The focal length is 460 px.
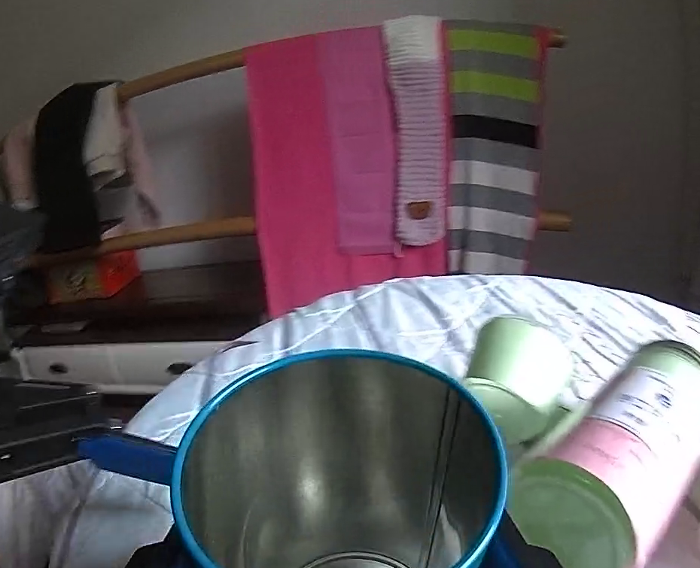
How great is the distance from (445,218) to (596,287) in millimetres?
646

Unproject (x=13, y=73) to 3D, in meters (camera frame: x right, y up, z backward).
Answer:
(-1.310, 0.949, -1.372)

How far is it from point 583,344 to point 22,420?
35.8 cm

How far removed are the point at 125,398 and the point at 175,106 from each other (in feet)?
3.333

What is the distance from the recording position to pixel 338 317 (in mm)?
397

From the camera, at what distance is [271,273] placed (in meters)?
1.190

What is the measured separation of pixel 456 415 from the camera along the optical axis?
100 millimetres

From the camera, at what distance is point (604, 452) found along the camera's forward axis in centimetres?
13.7

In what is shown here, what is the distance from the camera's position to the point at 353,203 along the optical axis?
110.5 centimetres

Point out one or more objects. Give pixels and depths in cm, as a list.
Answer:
- blue metal cup (344,534): 13.5 cm

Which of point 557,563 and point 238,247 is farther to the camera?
point 238,247

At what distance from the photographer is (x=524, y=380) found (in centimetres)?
21.8

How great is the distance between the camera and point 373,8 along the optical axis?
1.198m

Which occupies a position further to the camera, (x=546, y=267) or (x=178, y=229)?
(x=546, y=267)

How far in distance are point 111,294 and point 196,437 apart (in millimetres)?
1585

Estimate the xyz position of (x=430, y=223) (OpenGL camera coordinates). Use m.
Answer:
(0.183, 0.143, -1.063)

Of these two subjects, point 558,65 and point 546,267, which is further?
point 546,267

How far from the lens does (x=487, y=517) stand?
8.0 centimetres
